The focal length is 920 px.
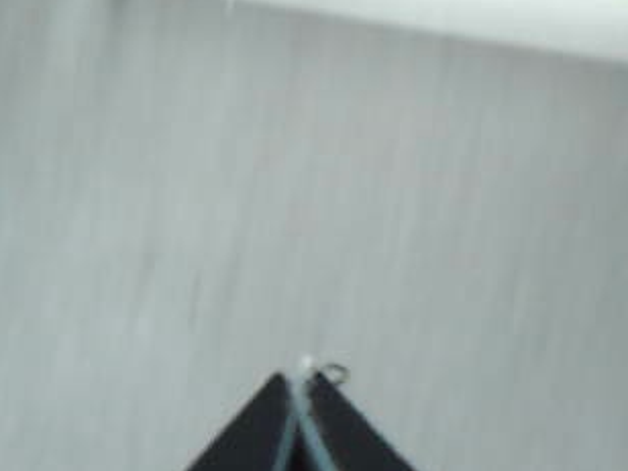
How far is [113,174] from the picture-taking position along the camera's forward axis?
39.9cm

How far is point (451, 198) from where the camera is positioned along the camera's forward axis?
366 mm

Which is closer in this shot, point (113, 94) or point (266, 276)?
point (266, 276)

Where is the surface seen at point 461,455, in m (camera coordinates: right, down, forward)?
(0.055, 0.082, 0.346)

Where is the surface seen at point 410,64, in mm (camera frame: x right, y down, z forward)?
(40, -71, 380)

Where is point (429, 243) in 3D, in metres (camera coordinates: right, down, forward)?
(0.046, 0.003, 0.364)

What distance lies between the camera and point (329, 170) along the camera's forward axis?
37.9cm

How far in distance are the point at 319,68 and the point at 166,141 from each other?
0.241ft

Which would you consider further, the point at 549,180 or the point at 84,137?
the point at 84,137

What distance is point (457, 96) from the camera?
1.225 feet

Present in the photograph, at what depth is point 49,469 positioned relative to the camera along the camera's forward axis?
377 millimetres

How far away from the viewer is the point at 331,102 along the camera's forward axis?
1.261ft

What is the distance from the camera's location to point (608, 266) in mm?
348

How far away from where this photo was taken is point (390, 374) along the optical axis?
14.06 inches

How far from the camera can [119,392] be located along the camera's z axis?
0.378 metres

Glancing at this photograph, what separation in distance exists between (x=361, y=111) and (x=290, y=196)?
4.6 cm

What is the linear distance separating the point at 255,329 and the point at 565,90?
0.156 meters

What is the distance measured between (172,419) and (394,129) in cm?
14.8

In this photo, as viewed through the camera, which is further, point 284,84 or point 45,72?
point 45,72

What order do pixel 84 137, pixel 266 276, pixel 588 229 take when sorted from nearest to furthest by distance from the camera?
1. pixel 588 229
2. pixel 266 276
3. pixel 84 137

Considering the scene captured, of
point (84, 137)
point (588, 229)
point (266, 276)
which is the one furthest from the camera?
point (84, 137)

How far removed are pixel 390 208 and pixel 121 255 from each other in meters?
0.116

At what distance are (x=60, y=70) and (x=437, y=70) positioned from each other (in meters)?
0.170
